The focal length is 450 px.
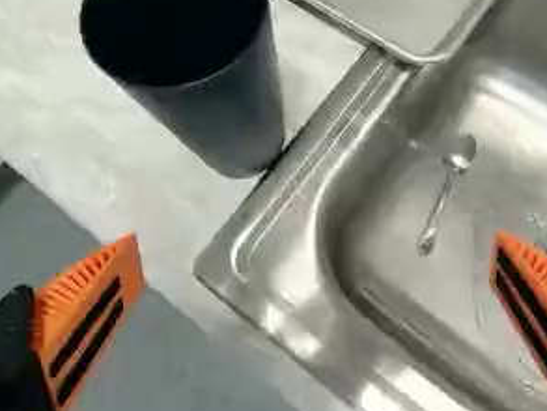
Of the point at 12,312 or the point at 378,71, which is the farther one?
the point at 378,71

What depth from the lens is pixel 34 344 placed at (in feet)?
0.417

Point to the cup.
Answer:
(206,77)

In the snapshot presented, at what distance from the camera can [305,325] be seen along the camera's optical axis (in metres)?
0.328

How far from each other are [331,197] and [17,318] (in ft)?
0.804

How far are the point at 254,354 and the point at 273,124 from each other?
0.157m

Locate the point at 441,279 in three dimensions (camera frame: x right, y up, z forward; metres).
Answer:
(0.198, -0.086, 0.521)

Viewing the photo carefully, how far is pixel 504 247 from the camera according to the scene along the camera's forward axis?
0.165m

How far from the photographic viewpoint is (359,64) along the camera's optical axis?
362 millimetres

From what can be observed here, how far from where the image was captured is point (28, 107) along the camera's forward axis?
39.4 cm

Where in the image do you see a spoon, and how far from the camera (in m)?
(448, 184), 0.537 m

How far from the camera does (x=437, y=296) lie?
51.8cm

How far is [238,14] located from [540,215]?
456mm

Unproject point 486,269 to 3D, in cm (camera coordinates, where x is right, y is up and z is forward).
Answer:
(25.2, -7.6, 51.8)

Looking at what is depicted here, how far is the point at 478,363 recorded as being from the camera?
49.3 cm

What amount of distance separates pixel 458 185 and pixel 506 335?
17.5 cm

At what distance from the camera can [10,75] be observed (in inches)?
15.84

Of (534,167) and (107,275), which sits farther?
(534,167)

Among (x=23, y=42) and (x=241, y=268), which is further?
(x=23, y=42)
